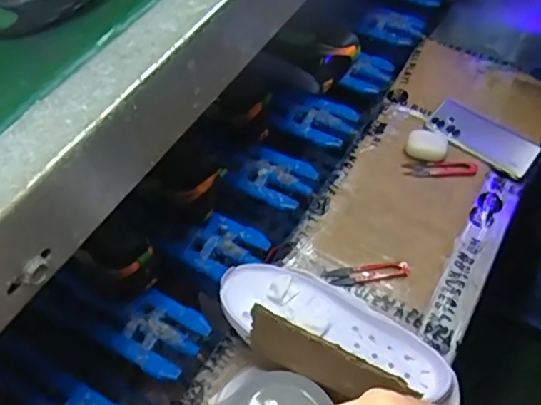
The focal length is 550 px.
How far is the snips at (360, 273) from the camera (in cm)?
66.8
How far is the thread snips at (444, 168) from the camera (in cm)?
76.7
